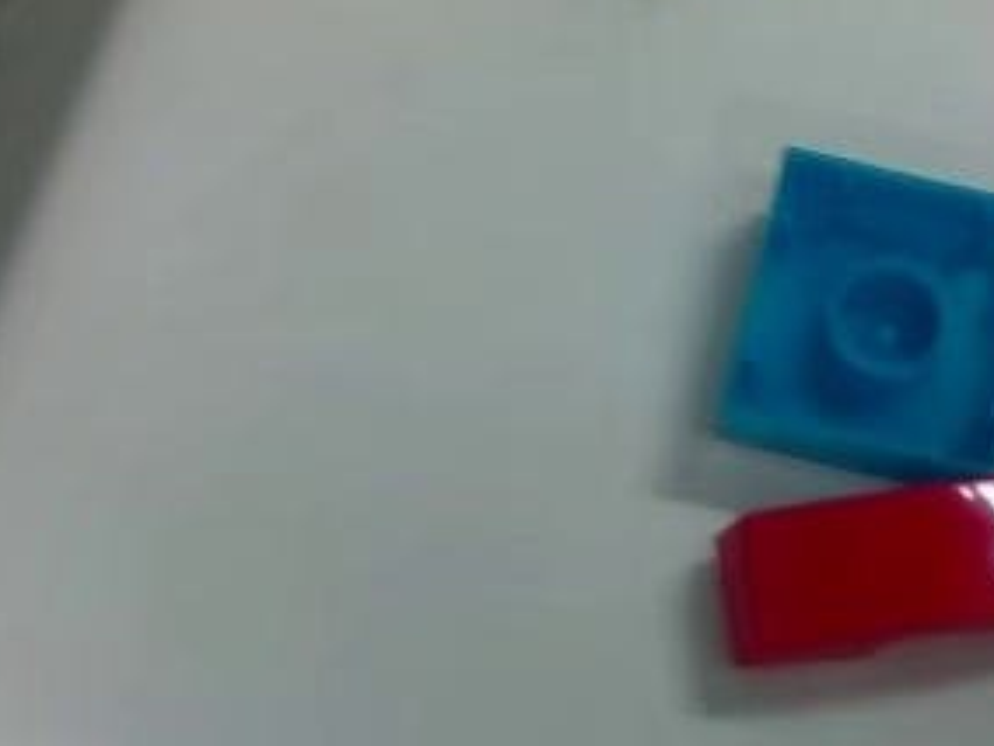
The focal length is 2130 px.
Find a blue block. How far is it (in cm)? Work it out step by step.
Position in the image: (887, 313)
Endpoints: (849, 472), (919, 176)
Size in the image = √((919 - 849)² + (472 - 176)²) = 304 px
Real size ≈ 3.4 cm
Depth = focal length · real size / size in the image = 2130 · 3.4 / 304 = 23.8 cm
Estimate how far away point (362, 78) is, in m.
0.257
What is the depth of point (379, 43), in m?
0.258
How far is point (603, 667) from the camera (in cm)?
24.4
